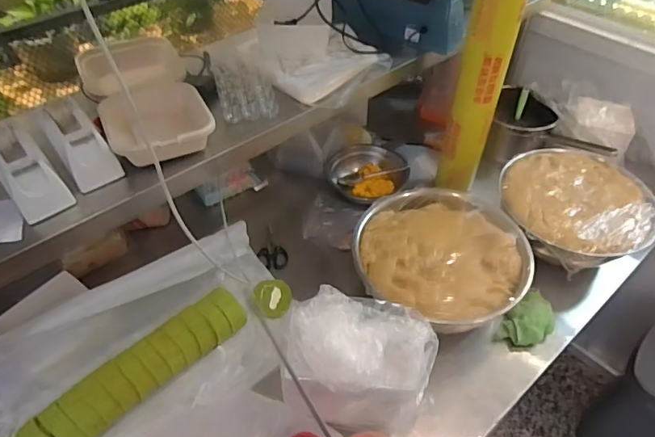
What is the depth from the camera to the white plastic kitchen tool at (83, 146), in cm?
63.3
